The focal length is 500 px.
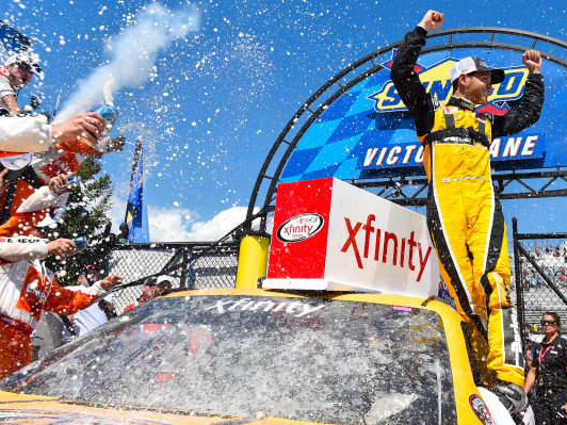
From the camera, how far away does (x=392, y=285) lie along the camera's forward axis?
2853 mm

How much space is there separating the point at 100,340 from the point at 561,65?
8727 millimetres

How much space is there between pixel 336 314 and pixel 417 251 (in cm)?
130

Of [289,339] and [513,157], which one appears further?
[513,157]

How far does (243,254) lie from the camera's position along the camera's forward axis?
631cm

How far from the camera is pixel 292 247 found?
8.68 ft

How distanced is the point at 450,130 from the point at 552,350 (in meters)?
4.15

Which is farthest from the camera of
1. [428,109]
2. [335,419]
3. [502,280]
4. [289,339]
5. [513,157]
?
[513,157]

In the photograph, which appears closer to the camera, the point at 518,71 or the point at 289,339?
the point at 289,339

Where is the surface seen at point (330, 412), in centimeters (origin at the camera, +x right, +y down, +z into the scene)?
(14, 57, 142)

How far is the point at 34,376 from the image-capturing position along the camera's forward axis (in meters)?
1.83

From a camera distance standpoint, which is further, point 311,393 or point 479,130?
point 479,130

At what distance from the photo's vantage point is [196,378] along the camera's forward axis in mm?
1658

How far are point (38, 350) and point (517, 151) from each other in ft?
24.9

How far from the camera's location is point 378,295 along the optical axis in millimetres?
2108

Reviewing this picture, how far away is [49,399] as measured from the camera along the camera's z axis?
5.27 feet

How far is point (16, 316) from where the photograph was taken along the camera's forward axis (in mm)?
3247

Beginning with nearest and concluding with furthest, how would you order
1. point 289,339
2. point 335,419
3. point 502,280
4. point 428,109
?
point 335,419 < point 289,339 < point 502,280 < point 428,109

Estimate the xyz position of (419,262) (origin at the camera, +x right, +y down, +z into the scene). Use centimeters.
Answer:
(84, 31, 310)

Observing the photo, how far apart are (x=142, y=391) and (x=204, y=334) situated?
34 centimetres

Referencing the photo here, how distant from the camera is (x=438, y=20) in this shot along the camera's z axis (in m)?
2.90

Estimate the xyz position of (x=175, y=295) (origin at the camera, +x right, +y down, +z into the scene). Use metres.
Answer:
(-0.52, 0.40, 2.39)

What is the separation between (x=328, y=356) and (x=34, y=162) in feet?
10.7
